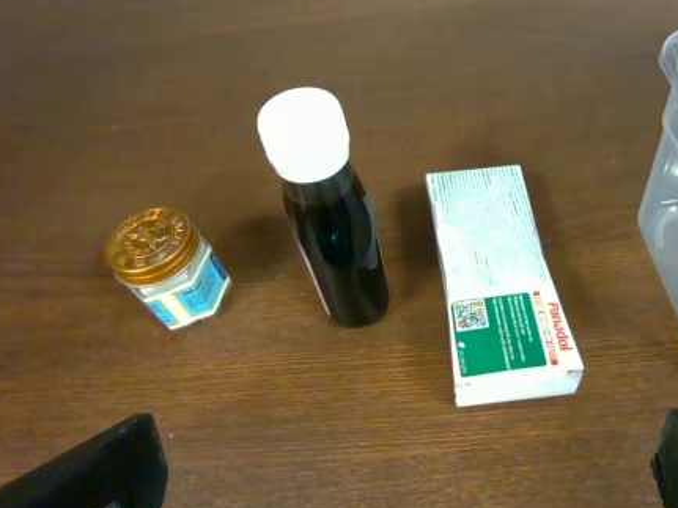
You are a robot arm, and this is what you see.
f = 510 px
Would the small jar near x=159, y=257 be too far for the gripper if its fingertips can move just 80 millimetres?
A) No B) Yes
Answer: B) Yes
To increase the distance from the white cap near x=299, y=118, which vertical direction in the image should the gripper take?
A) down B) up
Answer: A) down
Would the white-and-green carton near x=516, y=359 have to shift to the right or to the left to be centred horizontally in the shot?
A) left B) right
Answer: A) left
